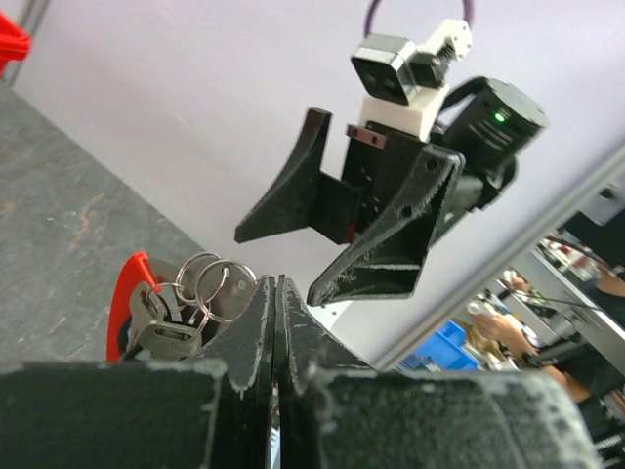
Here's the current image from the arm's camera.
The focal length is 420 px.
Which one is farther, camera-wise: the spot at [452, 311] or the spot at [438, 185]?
The spot at [452, 311].

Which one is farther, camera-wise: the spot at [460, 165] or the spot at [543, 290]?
The spot at [543, 290].

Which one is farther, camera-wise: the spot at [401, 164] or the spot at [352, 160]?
The spot at [352, 160].

